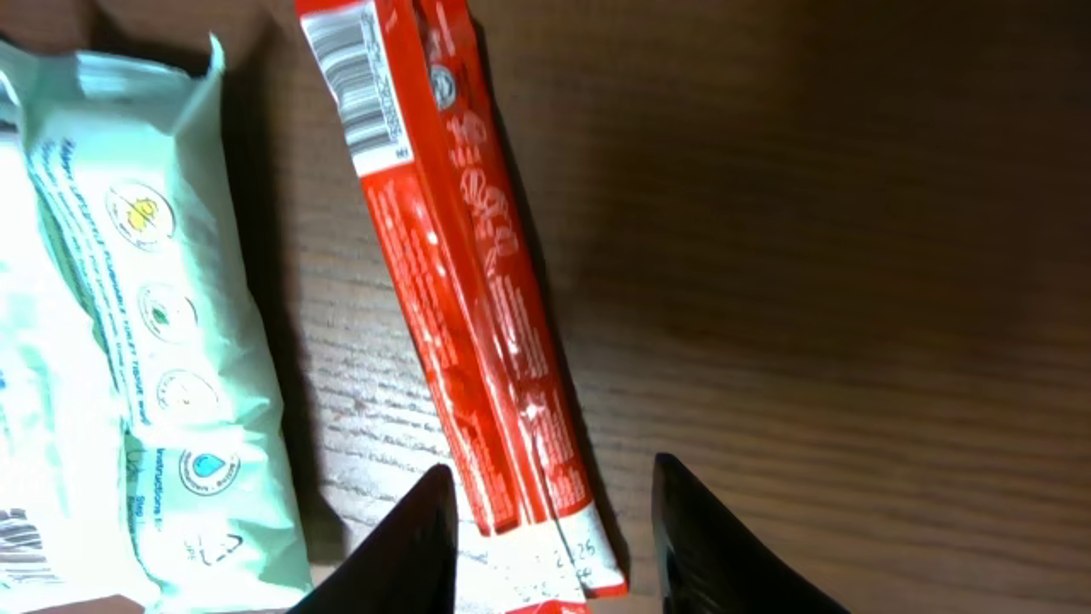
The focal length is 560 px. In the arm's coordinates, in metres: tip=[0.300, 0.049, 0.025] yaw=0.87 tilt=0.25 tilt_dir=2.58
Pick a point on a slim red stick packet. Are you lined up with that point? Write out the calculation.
Slim red stick packet: pixel (396, 45)
Spot straight below the gripper: (545, 435)
Offset right in the image: about -0.030 m
Offset up in the image: about 0.082 m
Image right, in the arm's axes = (cos(yaw), sin(yaw)) = (cos(0.87), sin(0.87)) = (0.645, 0.764)
Image up, in the arm's axes = (-sin(yaw), cos(yaw)) = (-0.764, 0.645)
Move = offset right * image right + offset up * image up = -0.030 * (0.645, 0.764) + 0.082 * (-0.764, 0.645) = (-0.082, 0.030) m
Target = tip + move = (0.300, 0.049) + (-0.082, 0.030) = (0.218, 0.079) m
Distance to move = sqrt((-0.082)^2 + 0.030^2) = 0.087 m
Lined up (within 0.02 m)? 0.087 >= 0.02, so no
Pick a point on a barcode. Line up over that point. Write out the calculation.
Barcode: pixel (343, 31)
Spot straight below the gripper: (545, 435)
Offset right in the image: about -0.040 m
Offset up in the image: about 0.085 m
Image right, in the arm's axes = (cos(yaw), sin(yaw)) = (cos(0.87), sin(0.87)) = (0.645, 0.764)
Image up, in the arm's axes = (-sin(yaw), cos(yaw)) = (-0.764, 0.645)
Move = offset right * image right + offset up * image up = -0.040 * (0.645, 0.764) + 0.085 * (-0.764, 0.645) = (-0.091, 0.024) m
Target = tip + move = (0.300, 0.049) + (-0.091, 0.024) = (0.209, 0.073) m
Distance to move = sqrt((-0.091)^2 + 0.024^2) = 0.094 m
Already lined up (within 0.02 m)? 0.094 >= 0.02, so no
